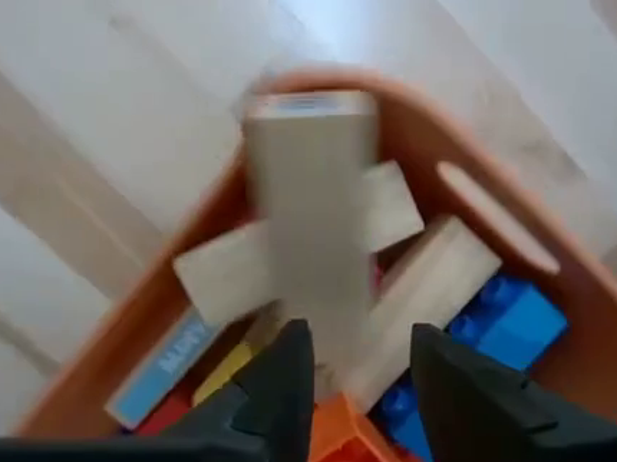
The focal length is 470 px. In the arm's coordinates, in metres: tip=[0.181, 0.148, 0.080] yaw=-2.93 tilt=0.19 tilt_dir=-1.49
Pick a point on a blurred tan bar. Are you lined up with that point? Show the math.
Blurred tan bar: at (313, 201)
Going straight down, the gripper lands at: (355, 308)
Error right in the picture ≈ -0.012 m
Error up in the picture ≈ 0.031 m
Picture right, in the arm's axes = (cos(yaw), sin(yaw)) = (cos(-2.93), sin(-2.93)) = (-0.978, -0.210)
Picture up, in the arm's axes = (-sin(yaw), cos(yaw)) = (0.210, -0.978)
Move = error right · picture right + error up · picture up = -0.012 · (-0.978, -0.210) + 0.031 · (0.210, -0.978) = (0.018, -0.028) m
Target = tip + move = (0.181, 0.148) + (0.018, -0.028) = (0.199, 0.120) m
Length of the move = √(0.018² + (-0.028)²) = 0.033 m
Lined up (within 0.02 m)? 0.033 ≥ 0.02, so no
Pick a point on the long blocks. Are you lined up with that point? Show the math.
Long blocks: at (432, 299)
Going straight down, the gripper lands at: (355, 308)
Error right in the picture ≈ 0.025 m
Error up in the picture ≈ 0.000 m
Picture right, in the arm's axes = (cos(yaw), sin(yaw)) = (cos(-2.93), sin(-2.93)) = (-0.978, -0.210)
Picture up, in the arm's axes = (-sin(yaw), cos(yaw)) = (0.210, -0.978)
Move = error right · picture right + error up · picture up = 0.025 · (-0.978, -0.210) + 0.000 · (0.210, -0.978) = (-0.024, -0.005) m
Target = tip + move = (0.181, 0.148) + (-0.024, -0.005) = (0.157, 0.143) m
Length of the move = √((-0.024)² + (-0.005)²) = 0.025 m
Lined up (within 0.02 m)? 0.025 ≥ 0.02, so no
